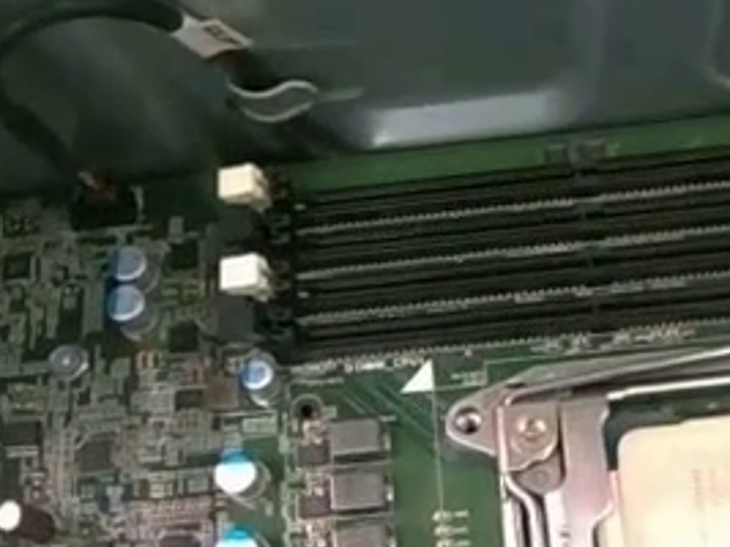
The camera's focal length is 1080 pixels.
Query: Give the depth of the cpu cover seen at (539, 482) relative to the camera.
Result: It's roughly 200 millimetres from the lens.
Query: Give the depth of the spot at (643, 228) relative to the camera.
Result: It's roughly 219 millimetres from the lens.
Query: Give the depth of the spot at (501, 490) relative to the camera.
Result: It's roughly 201 millimetres from the lens.
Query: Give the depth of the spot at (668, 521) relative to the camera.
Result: It's roughly 190 millimetres from the lens.
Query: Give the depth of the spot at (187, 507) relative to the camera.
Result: It's roughly 215 millimetres from the lens.
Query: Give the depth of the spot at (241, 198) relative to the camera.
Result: It's roughly 222 millimetres from the lens.
